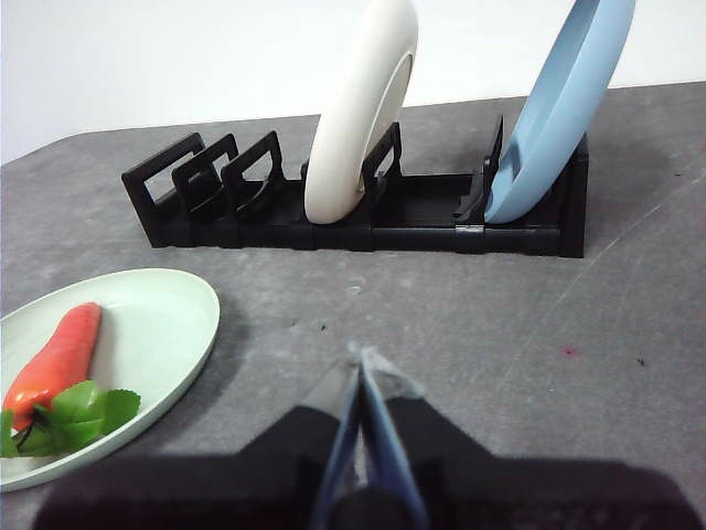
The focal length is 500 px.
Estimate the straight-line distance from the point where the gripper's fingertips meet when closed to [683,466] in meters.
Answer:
0.182

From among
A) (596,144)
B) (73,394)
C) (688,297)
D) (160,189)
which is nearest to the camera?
(73,394)

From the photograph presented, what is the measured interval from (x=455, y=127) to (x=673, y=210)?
0.312m

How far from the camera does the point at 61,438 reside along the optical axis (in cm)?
27.0

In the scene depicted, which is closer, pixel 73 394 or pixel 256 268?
pixel 73 394

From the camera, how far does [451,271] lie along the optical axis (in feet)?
1.252

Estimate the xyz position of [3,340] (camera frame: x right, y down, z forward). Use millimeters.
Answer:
(-273, 59, 380)

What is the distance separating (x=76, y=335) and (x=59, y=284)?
0.160 metres

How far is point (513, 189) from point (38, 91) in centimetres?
97.4

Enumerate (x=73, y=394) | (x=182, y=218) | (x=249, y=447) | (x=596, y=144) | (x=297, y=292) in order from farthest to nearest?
(x=596, y=144), (x=182, y=218), (x=297, y=292), (x=73, y=394), (x=249, y=447)

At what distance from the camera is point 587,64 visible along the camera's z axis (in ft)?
0.895

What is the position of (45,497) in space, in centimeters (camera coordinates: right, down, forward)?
(-17.1, 12.7, 26.9)

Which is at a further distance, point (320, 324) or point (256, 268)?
point (256, 268)

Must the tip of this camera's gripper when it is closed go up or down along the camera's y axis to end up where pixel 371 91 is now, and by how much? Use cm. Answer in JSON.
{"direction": "up", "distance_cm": 14.4}

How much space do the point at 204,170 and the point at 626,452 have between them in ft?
1.416

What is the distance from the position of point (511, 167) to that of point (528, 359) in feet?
0.685

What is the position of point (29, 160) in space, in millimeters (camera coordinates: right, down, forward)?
(-594, -184, 891)

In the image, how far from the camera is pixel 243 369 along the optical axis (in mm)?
328

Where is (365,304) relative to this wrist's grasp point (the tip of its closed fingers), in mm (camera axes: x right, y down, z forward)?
(3, 4, 230)

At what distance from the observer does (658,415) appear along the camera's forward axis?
0.247m

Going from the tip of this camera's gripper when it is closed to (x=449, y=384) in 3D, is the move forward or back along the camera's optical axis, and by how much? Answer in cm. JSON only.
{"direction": "forward", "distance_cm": 15.2}

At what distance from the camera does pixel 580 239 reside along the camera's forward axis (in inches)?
14.30

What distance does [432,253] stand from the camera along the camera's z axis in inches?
15.99

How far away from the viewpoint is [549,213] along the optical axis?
0.376 meters

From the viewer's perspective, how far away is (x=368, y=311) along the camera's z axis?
356 mm

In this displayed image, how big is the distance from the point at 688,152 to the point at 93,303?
549 mm

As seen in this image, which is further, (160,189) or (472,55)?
(472,55)
